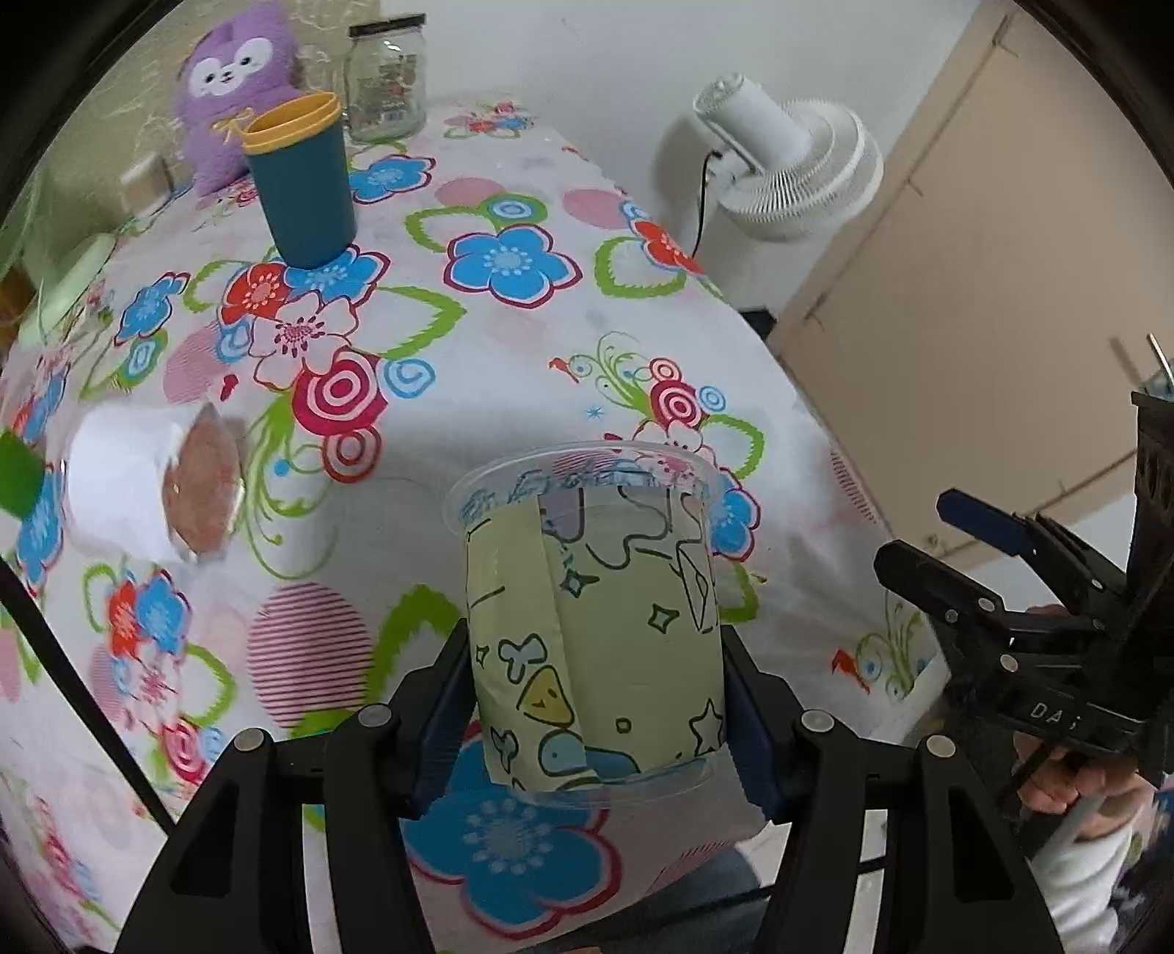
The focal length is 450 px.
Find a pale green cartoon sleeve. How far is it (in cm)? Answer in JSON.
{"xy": [595, 624], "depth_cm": 8.3}
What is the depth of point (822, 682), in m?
0.18
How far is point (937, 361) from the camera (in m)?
0.80
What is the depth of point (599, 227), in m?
0.27
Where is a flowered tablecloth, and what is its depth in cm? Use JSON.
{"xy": [514, 368], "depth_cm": 21.0}
